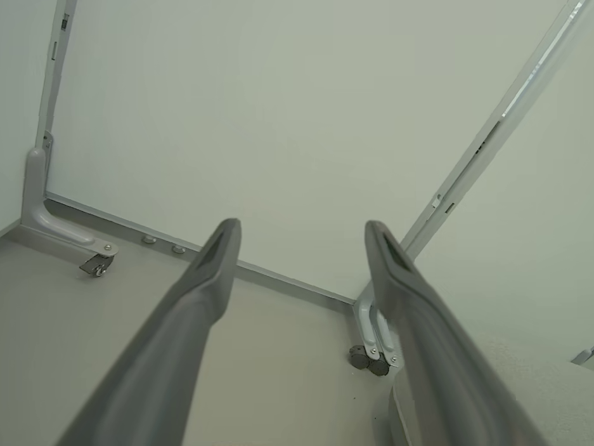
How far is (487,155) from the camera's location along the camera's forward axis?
2.643 feet

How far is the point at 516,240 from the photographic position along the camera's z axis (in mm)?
932

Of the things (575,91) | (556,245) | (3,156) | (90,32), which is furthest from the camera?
(556,245)

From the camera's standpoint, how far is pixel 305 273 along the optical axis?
3.079 ft

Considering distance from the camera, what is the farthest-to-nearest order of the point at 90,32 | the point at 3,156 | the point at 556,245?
the point at 556,245 → the point at 90,32 → the point at 3,156

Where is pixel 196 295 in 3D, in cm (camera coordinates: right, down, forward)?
(-2.6, 1.9, 8.0)

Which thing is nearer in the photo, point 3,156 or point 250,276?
point 3,156

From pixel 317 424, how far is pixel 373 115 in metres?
0.710

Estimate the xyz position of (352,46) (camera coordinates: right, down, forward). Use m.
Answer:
(0.120, -0.384, 0.658)

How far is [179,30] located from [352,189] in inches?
21.21

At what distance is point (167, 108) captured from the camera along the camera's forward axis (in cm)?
68.5

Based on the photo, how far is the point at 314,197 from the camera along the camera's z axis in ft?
2.701

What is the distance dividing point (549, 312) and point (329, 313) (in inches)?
30.84

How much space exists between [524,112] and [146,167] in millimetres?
949

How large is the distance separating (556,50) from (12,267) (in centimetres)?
133.1

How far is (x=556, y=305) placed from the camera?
106.8cm

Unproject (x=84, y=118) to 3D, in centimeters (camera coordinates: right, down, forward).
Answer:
(-48.4, -23.7, 67.9)

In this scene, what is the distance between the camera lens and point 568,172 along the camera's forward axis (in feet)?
2.746

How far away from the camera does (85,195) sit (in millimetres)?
767

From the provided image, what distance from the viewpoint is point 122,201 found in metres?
0.784

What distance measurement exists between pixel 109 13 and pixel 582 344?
1.834 m

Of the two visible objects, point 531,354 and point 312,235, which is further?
point 312,235
